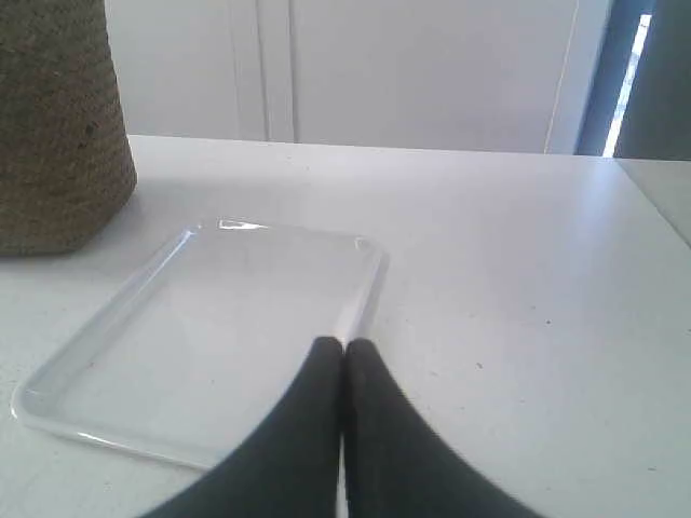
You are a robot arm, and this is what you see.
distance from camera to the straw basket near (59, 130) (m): 0.445
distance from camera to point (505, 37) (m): 1.035
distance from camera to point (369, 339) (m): 0.395
